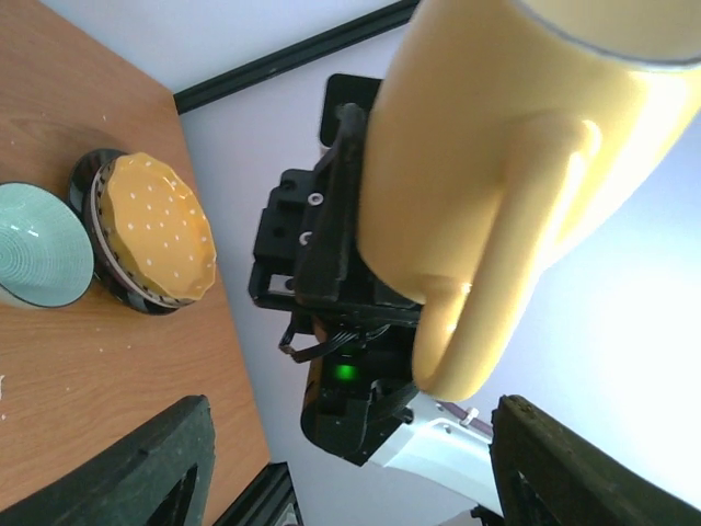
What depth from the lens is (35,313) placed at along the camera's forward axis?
0.404 m

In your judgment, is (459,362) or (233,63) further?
(233,63)

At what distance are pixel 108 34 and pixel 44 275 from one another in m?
0.425

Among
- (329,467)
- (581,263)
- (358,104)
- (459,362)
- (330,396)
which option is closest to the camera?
(459,362)

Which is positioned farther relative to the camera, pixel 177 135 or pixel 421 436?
pixel 177 135

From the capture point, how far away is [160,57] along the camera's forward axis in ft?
2.327

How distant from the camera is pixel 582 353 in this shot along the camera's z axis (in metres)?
0.703

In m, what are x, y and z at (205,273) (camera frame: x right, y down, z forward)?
(-0.197, 0.013, 0.597)

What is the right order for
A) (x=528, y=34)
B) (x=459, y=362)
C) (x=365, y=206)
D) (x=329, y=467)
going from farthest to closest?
(x=329, y=467) → (x=365, y=206) → (x=459, y=362) → (x=528, y=34)

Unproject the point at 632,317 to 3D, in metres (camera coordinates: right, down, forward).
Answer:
(0.464, 0.086, 0.690)

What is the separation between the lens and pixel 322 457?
0.779 meters

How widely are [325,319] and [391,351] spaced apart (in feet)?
0.284

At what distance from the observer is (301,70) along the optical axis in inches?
31.58

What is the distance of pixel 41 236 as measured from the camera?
0.402 metres

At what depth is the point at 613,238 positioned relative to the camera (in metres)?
0.699

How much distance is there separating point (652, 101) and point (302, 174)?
0.513 feet

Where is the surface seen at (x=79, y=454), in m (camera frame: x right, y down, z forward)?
(-0.255, 0.181, 0.404)

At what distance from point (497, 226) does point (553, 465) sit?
0.047 metres

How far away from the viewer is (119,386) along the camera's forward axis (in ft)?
1.562

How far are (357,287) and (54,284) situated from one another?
35.0 centimetres

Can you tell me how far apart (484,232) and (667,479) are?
2.668ft

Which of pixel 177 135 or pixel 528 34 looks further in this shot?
pixel 177 135

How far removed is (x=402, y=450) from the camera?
0.312 m
